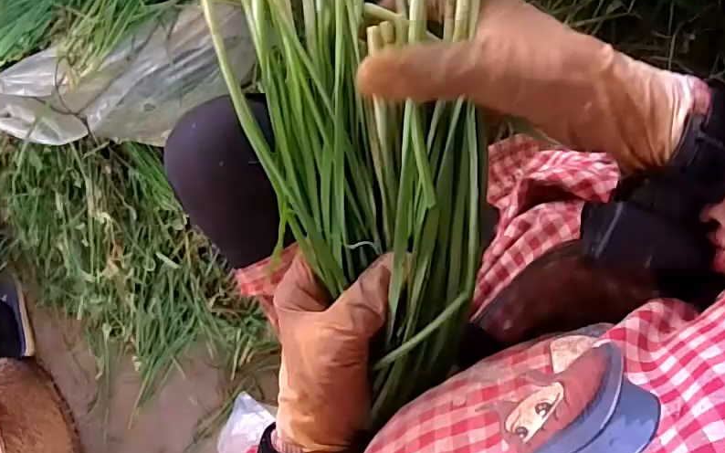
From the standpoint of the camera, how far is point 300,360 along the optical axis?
293mm

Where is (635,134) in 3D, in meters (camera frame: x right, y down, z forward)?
(0.120, -0.040, 0.227)

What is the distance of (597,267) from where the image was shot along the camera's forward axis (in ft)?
1.02

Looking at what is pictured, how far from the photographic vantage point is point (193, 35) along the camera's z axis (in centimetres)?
57.2

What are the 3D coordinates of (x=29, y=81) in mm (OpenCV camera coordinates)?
(-395, -153, 558)

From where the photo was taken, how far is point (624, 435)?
19.0 cm

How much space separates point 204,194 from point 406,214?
0.17m

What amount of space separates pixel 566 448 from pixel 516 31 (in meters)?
0.17

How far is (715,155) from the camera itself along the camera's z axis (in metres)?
0.21

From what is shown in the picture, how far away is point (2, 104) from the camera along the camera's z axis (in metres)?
0.56

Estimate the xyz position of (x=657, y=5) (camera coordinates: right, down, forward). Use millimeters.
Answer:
(320, -247, 530)

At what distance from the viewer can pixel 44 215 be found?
0.90m

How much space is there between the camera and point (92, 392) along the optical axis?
1044mm

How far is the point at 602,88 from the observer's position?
0.718 ft

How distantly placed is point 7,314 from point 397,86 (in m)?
1.16
